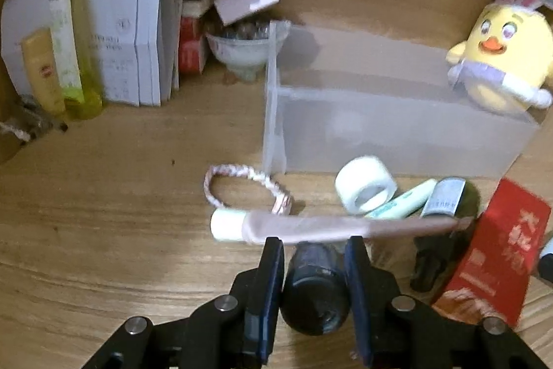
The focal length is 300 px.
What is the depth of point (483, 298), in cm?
14.6
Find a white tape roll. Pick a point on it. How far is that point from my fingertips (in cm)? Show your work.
Where the fingertips would meet: at (314, 248), depth ~ 13.1 cm
White tape roll: at (366, 184), depth ~ 20.1 cm
Forward = object depth - fingertip depth = 20.1 - 13.1 = 7.0 cm
Right of the fingertips ~ 3.4 cm
Down from the fingertips ~ -2.5 cm
Distance = sqrt(forward**2 + right**2 + down**2) = sqrt(7.0**2 + 3.4**2 + (-2.5)**2) = 8.2 cm
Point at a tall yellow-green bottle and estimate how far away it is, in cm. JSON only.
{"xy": [79, 82], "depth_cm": 22.6}
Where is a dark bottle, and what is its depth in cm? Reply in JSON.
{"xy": [456, 197], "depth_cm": 19.3}
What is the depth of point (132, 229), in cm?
17.7
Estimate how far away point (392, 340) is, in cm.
6.6
